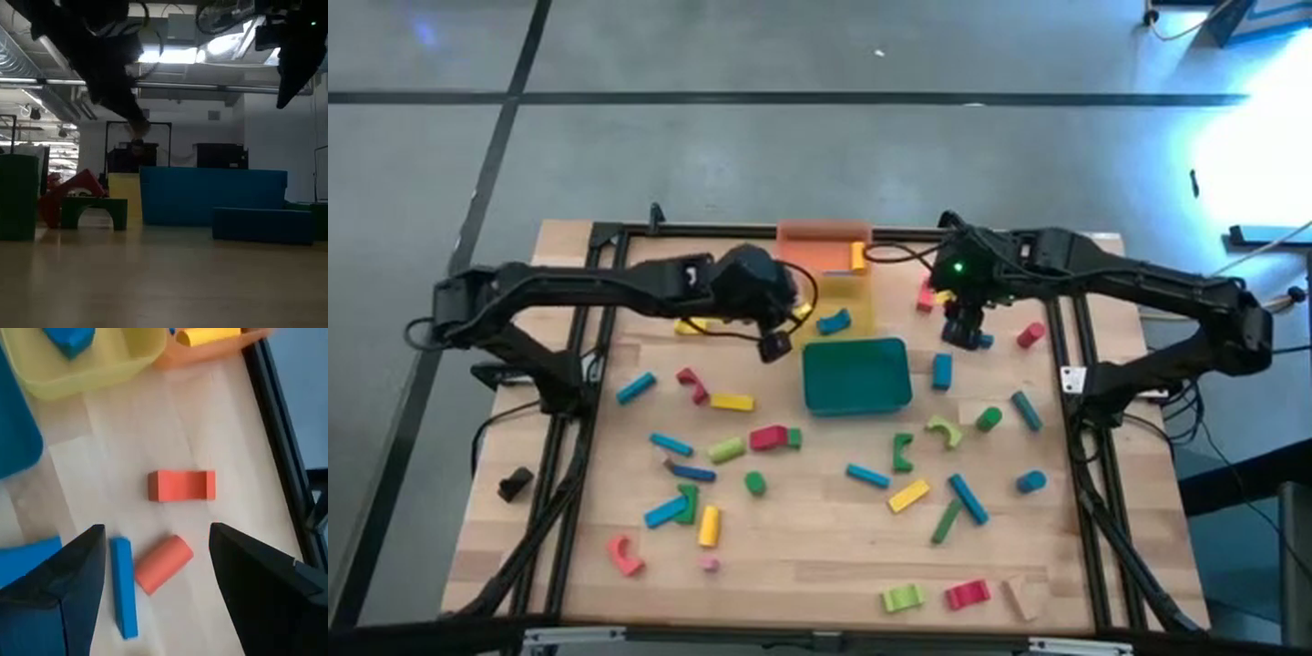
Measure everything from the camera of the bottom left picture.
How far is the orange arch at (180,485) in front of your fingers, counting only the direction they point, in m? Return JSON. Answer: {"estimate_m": 0.189}
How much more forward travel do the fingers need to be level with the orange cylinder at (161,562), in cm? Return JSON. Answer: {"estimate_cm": 14.7}
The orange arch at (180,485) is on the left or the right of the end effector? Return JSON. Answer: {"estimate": "right"}
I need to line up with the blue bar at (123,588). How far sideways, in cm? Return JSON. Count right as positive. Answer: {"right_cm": -1.5}
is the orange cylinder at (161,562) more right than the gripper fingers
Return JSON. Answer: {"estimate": true}
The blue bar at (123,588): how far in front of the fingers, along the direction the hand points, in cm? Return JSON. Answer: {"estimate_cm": 12.8}
